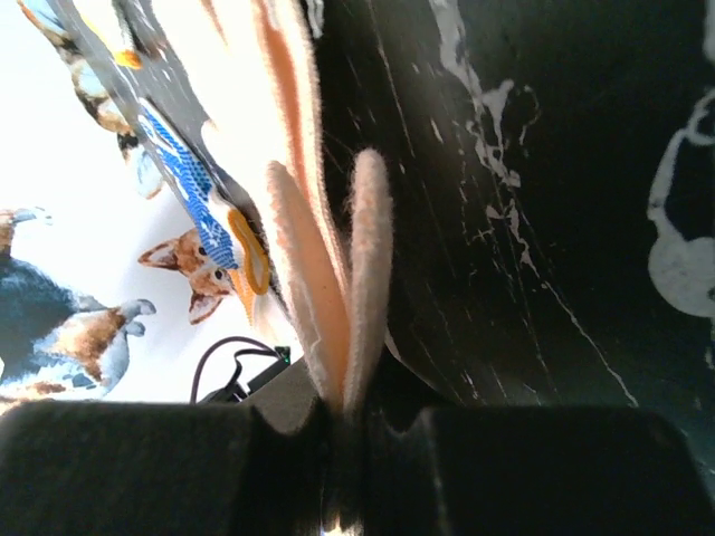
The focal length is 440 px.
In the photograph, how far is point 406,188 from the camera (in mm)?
108

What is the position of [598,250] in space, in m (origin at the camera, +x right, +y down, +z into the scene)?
(0.039, -0.004, 0.071)

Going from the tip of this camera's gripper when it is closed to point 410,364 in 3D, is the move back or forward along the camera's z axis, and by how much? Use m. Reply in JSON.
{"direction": "forward", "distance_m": 0.041}

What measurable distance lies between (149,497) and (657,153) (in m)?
0.065

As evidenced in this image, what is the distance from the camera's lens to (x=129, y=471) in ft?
0.098

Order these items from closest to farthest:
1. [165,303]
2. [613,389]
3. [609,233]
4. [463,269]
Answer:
[609,233] → [613,389] → [463,269] → [165,303]

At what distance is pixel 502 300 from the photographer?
103 mm

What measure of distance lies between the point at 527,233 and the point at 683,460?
2.18 inches

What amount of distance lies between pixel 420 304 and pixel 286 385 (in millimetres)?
67

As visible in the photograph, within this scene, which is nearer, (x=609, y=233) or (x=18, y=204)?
(x=609, y=233)

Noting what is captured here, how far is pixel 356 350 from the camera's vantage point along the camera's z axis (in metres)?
0.091

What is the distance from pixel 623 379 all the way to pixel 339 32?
0.091 metres

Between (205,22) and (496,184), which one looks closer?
(496,184)

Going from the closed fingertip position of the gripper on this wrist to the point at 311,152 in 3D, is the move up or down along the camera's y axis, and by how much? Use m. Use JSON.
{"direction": "up", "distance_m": 0.048}

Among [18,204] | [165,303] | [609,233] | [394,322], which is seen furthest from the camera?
[165,303]

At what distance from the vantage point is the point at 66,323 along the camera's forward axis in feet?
2.127

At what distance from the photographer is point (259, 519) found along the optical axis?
0.112 ft

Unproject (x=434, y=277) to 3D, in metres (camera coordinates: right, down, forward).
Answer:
(0.021, 0.001, 0.124)

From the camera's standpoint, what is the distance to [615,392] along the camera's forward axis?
0.089m

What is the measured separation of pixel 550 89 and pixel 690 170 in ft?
0.068

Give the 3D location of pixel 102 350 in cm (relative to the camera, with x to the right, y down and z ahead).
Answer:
(-40.0, 12.1, 67.9)

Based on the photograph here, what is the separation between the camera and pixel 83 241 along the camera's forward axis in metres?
0.641

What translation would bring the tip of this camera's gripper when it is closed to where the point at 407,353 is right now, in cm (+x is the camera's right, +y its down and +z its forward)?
(2.3, 1.5, 3.7)

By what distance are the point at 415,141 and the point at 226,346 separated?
741 mm

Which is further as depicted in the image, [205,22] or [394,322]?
[394,322]

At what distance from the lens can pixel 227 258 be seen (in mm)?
357

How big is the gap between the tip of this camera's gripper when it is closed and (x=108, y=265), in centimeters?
63.8
